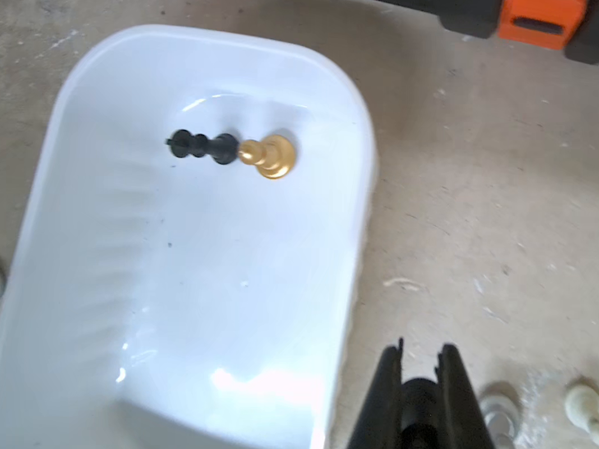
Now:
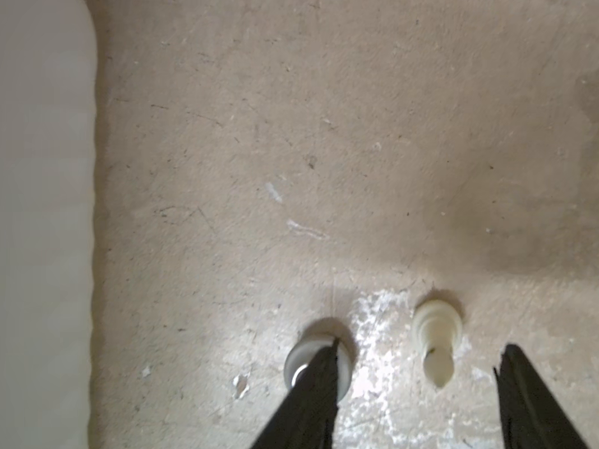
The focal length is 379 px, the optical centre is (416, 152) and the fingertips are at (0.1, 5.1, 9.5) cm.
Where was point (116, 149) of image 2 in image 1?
[379, 238]
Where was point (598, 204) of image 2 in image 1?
out of view
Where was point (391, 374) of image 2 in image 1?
[543, 433]
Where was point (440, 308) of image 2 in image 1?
[587, 391]
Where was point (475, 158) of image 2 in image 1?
out of view
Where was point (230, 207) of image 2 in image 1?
[447, 290]
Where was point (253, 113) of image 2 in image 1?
[471, 230]
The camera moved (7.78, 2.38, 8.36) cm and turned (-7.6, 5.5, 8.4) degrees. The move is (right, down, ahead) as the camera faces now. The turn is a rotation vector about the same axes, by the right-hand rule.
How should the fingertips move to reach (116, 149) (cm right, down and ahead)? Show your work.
Same point in image 1: (379, 238)
Lens distortion: small
Corrected for the turn = (379, 238) rotated by (7.6, -5.5, -8.4) degrees = (352, 194)
Shift in x = 352 - 116 = 236 px
Pixels from centre = 352 - 416 = -64 px
Depth = (focal length × move right - pixels from centre × move ahead) / shift = (379 × 7.78 - (-64) × 8.36) / 236 = (2948.62 - (-535.04)) / 236 = 3483.66 / 236 = 14.8 cm
Right of the camera = (x - centre x) × depth / focal length = (116 - 416) × 14.8 / 379 = -11.7 cm
Down from the camera = (y - centre y) × depth / focal length = (149 - 152) × 14.8 / 379 = -0.1 cm
Offset = (right, down, depth) - fingertips = (-11.7, -0.1, 14.8) - (0.1, 5.1, 9.5) = (-11.8, -5.2, 5.3) cm
If I closed now, would that point be between the fingertips? no
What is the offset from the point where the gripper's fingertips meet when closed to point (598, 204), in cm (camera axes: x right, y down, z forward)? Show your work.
Same point in image 1: out of view, so can't triangulate
Estimated depth ≈ 14.5 cm
Right of the camera = (x - centre x) × depth / focal length = (598 - 416) × 14.5 / 379 = 7.0 cm
Down from the camera = (y - centre y) × depth / focal length = (204 - 152) × 14.5 / 379 = 2.0 cm
Offset = (right, down, depth) - fingertips = (7.0, 2.0, 14.5) - (0.1, 5.1, 9.5) = (6.9, -3.1, 5.0) cm
If I closed now, would that point be between the fingertips? no
